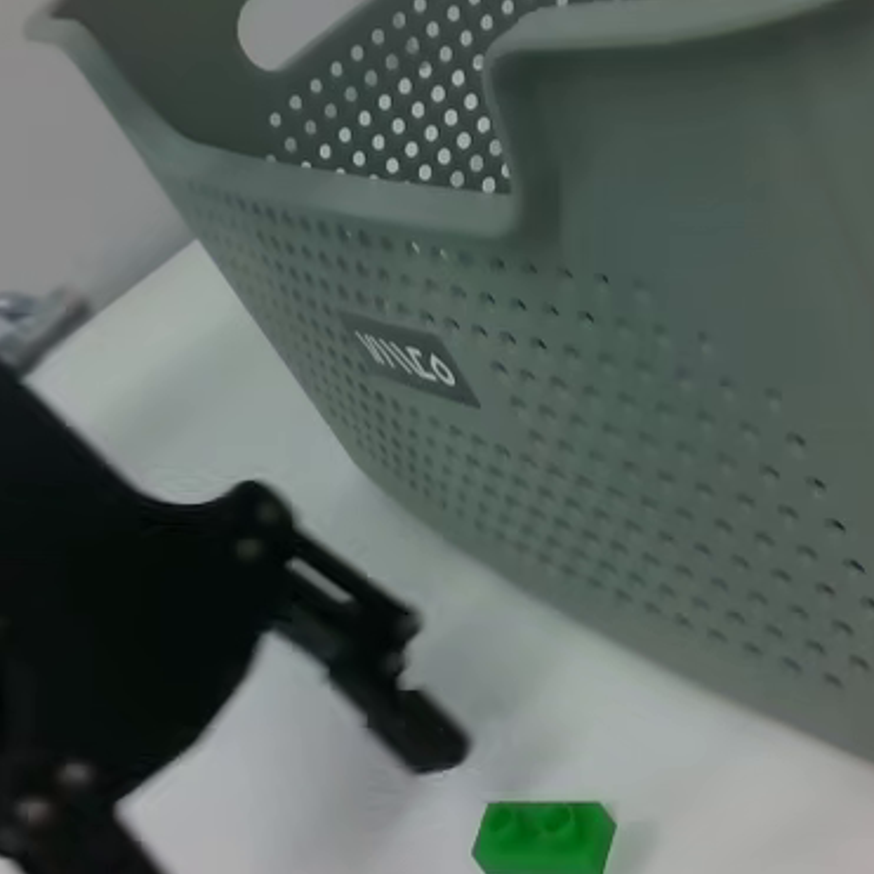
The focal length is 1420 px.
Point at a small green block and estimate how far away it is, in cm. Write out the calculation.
Location: (545, 837)
Endpoints: (477, 838), (616, 842)
Size in the image = √((616 − 477)² + (842 − 838)²) = 139 px
True size ≈ 3.3 cm
Distance from the camera = focal length × true size / size in the image = 1420 × 3.3 / 139 = 33.7 cm
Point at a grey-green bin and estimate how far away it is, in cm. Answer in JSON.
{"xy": [722, 333], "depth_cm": 23.2}
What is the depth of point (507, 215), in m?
0.247
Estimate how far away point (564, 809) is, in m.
0.341
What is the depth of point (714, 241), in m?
0.215
